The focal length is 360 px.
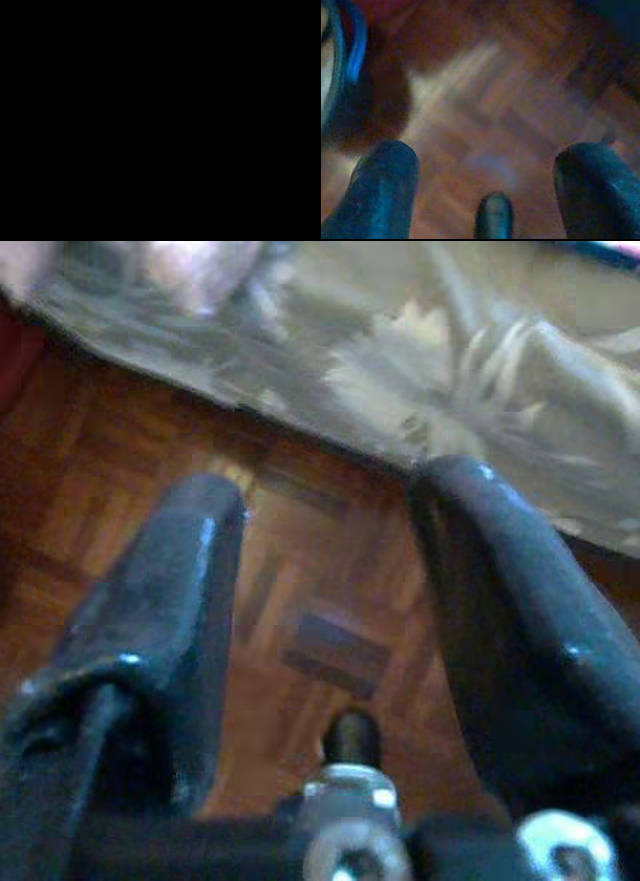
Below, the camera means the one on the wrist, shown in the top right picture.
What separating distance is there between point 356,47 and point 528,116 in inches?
14.05

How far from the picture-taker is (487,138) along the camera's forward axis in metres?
0.660

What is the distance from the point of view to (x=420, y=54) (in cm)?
65.8

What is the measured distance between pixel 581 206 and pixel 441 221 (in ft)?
1.969

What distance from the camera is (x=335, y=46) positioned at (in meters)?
0.369

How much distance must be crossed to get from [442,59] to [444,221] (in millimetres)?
296

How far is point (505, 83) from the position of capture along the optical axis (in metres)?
0.664

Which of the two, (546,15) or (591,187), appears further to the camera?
(546,15)

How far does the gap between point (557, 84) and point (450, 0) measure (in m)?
0.245

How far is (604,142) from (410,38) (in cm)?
40.0

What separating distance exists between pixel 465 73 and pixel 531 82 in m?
0.120

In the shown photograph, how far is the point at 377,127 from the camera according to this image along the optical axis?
653 mm

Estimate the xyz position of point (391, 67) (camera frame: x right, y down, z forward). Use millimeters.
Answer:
(-162, -92, 655)

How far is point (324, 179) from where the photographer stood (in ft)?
2.087

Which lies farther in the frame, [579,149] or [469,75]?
[469,75]

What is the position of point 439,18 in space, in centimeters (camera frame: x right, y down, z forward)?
(-7.5, -18.1, 65.8)

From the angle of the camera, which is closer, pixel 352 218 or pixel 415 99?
pixel 352 218

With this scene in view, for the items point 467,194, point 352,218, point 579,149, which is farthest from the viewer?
point 467,194

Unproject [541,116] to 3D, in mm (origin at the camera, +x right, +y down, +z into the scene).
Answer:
(110, -3, 664)

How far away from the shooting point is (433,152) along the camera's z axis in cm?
65.7

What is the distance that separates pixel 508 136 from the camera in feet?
2.170

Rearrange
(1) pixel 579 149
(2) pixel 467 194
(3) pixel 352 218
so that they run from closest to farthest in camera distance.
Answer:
1. (3) pixel 352 218
2. (1) pixel 579 149
3. (2) pixel 467 194

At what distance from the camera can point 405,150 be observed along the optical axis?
0.095 meters
